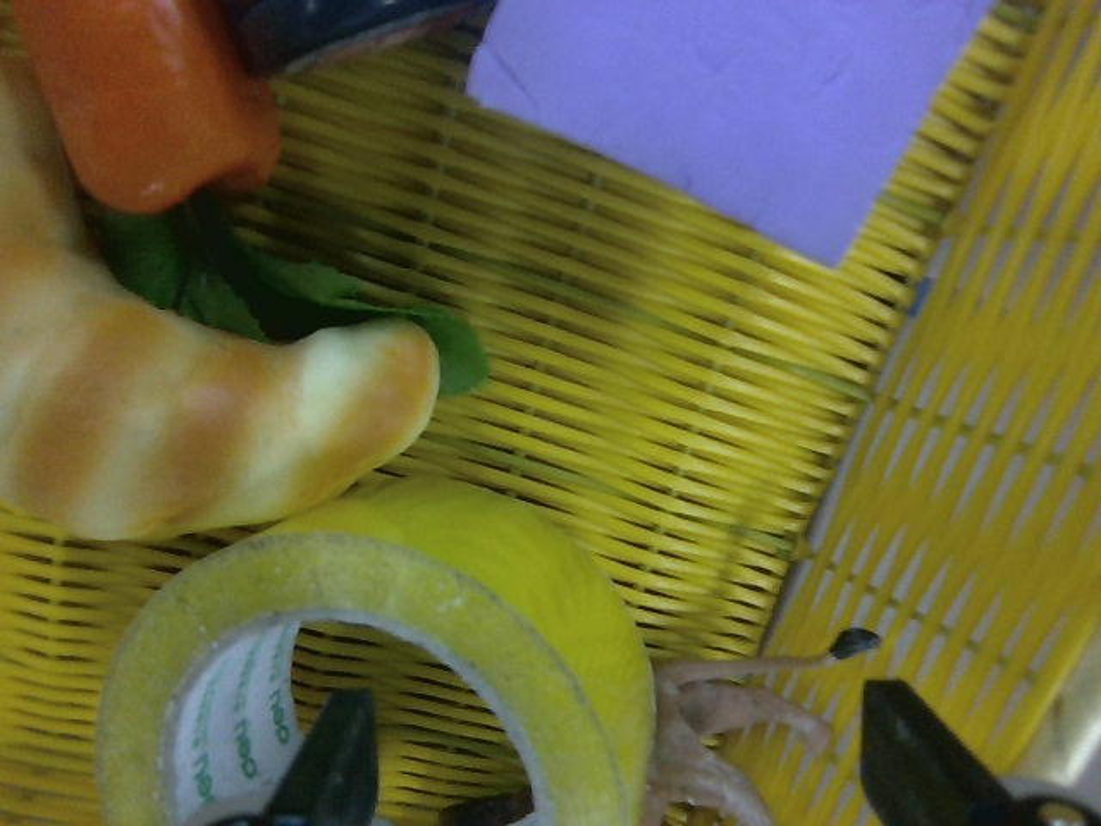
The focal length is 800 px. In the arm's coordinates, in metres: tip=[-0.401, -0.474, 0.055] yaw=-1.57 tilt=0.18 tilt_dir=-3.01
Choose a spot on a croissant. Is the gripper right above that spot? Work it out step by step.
Croissant: pixel (150, 422)
Going straight down, the gripper lands at: (612, 701)
Error right in the image ≈ -0.086 m
Error up in the image ≈ 0.058 m
Image right, in the arm's axes = (cos(yaw), sin(yaw)) = (cos(-1.57), sin(-1.57)) = (0.001, -1.000)
Image up, in the arm's axes = (-sin(yaw), cos(yaw)) = (1.000, 0.001)
Move = error right · image right + error up · image up = -0.086 · (0.001, -1.000) + 0.058 · (1.000, 0.001) = (0.058, 0.086) m
New position = tip + move = (-0.401, -0.474) + (0.058, 0.086) = (-0.343, -0.388) m
Distance to move = √(0.058² + 0.086²) = 0.104 m
Lined up (within 0.02 m)? 0.104 ≥ 0.02, so no
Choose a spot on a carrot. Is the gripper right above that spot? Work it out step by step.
Carrot: pixel (162, 116)
Going straight down, the gripper lands at: (612, 701)
Error right in the image ≈ -0.077 m
Error up in the image ≈ 0.113 m
Image right, in the arm's axes = (cos(yaw), sin(yaw)) = (cos(-1.57), sin(-1.57)) = (0.001, -1.000)
Image up, in the arm's axes = (-sin(yaw), cos(yaw)) = (1.000, 0.001)
Move = error right · image right + error up · image up = -0.077 · (0.001, -1.000) + 0.113 · (1.000, 0.001) = (0.113, 0.077) m
New position = tip + move = (-0.401, -0.474) + (0.113, 0.077) = (-0.288, -0.397) m
Distance to move = √(0.113² + 0.077²) = 0.137 m
Lined up (within 0.02 m)? 0.137 ≥ 0.02, so no
